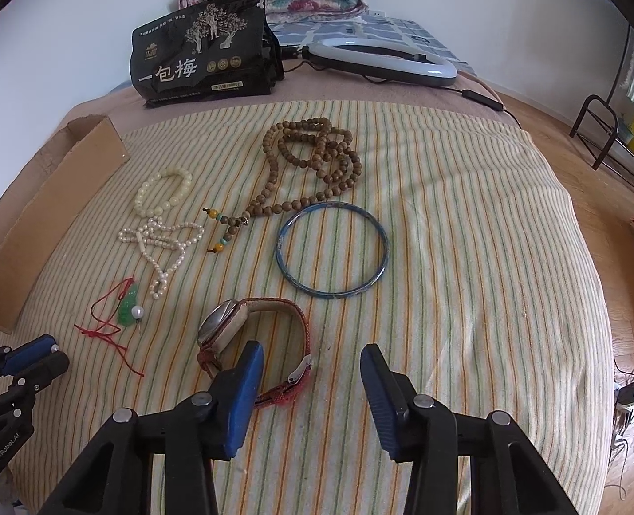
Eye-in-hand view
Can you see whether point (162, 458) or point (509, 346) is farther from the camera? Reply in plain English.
Comparing point (162, 458) with point (509, 346), the object at greater depth is point (509, 346).

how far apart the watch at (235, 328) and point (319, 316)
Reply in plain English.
The distance of the watch at (235, 328) from point (319, 316) is about 4.6cm.

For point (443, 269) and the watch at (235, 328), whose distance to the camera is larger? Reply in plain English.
Of the pair point (443, 269) and the watch at (235, 328), the one farther out is point (443, 269).

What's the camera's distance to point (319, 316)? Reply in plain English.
In camera coordinates, point (319, 316) has a depth of 14.8cm.

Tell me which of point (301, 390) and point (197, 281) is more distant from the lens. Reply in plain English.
Between point (301, 390) and point (197, 281), the greater distance from the camera belongs to point (197, 281).

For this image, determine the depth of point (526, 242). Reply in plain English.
Along the camera's viewing axis, point (526, 242) is 17.0cm out.

